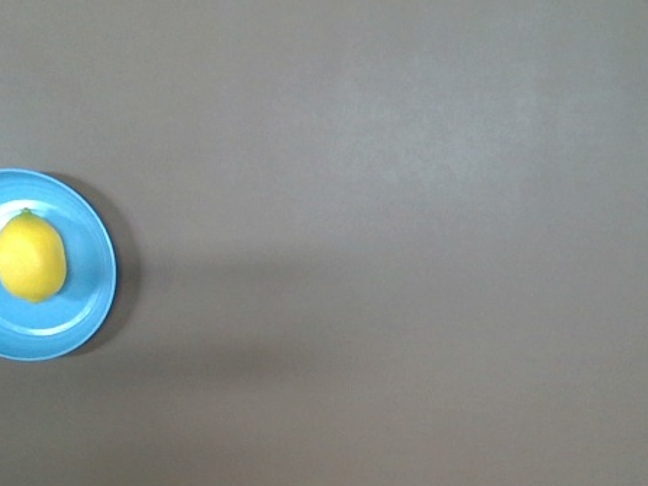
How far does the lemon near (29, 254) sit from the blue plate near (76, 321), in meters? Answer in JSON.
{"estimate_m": 0.093}
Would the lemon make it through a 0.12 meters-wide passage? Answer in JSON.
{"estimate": true}
